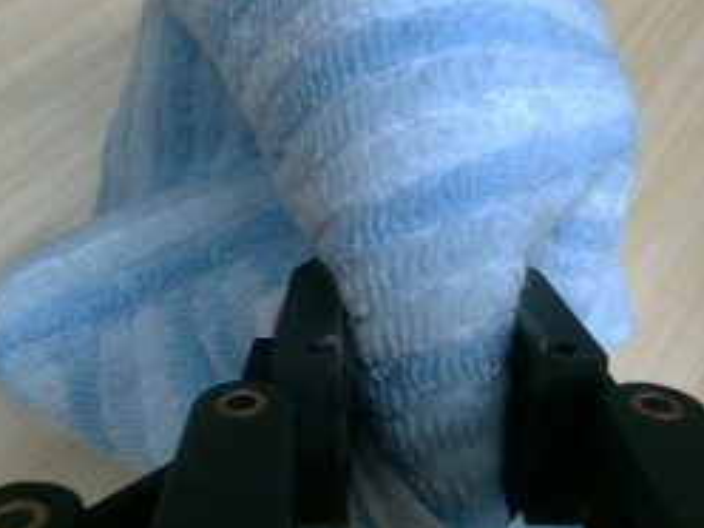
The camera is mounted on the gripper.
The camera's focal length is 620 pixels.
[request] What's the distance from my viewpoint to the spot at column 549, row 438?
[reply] approx. 77 mm
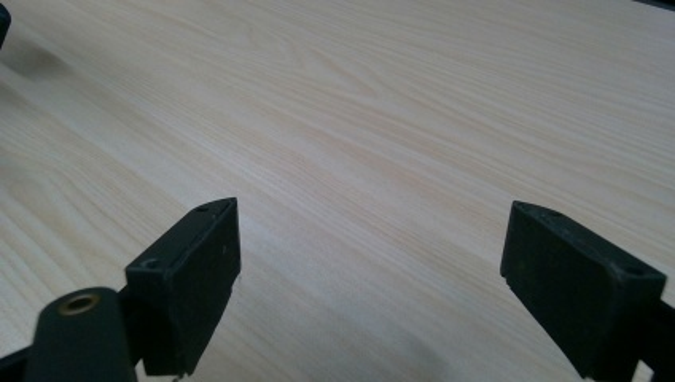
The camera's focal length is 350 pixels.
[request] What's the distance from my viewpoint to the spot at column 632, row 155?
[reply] approx. 206 mm
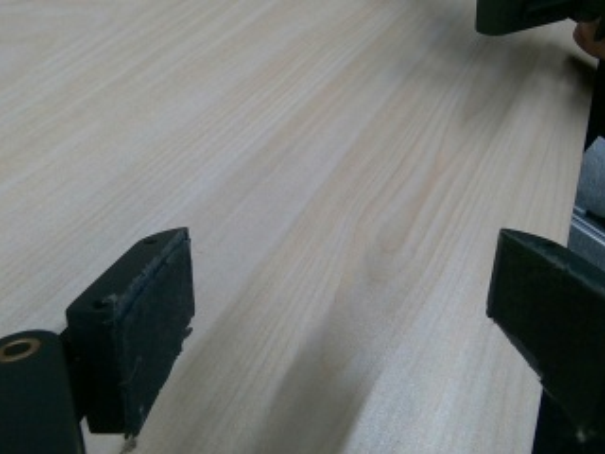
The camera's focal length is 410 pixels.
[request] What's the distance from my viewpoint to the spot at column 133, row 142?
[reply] approx. 153 mm
